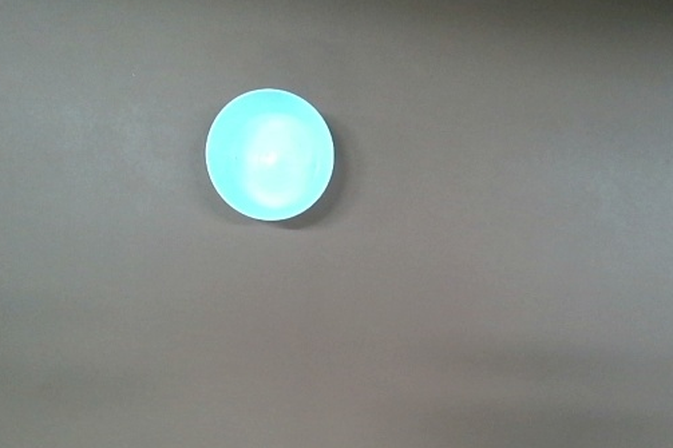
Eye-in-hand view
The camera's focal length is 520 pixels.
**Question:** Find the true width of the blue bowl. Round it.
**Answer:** I'd put it at 5 in.

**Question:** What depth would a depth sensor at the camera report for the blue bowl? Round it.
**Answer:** 20 in from the camera.

